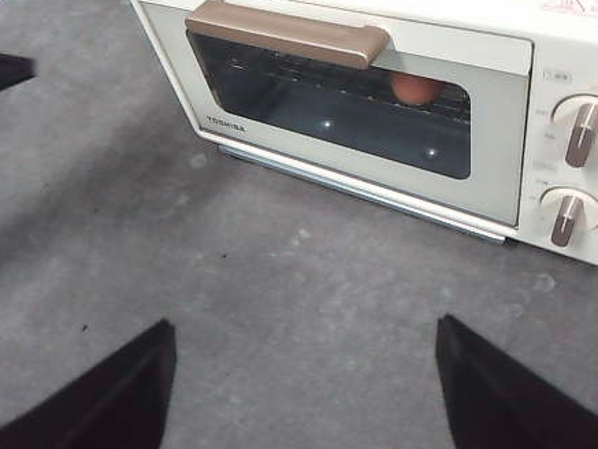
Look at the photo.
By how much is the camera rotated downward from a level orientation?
52 degrees
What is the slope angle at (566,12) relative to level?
1 degree
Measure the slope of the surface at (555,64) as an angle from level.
88 degrees
